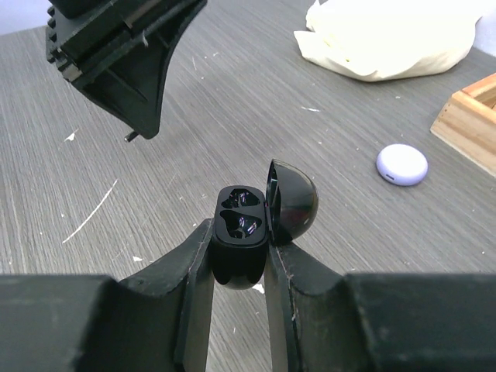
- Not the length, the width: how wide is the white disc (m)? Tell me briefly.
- Somewhere near 0.047m.
